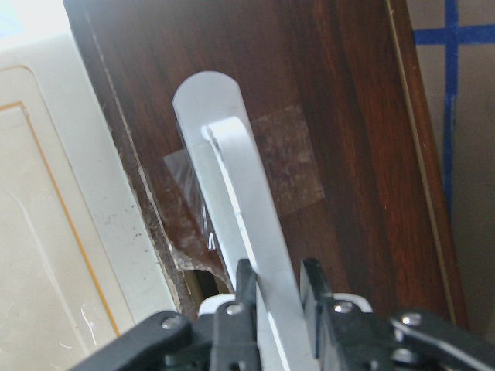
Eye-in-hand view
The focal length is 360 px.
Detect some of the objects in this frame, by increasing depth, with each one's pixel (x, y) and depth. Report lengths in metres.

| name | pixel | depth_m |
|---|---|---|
| white door handle | [213, 120] | 0.155 |
| blue tape | [476, 35] | 0.197 |
| blue tape | [452, 14] | 0.207 |
| white door | [80, 267] | 0.219 |
| blue tape | [435, 36] | 0.225 |
| brown wooden door frame | [332, 91] | 0.234 |

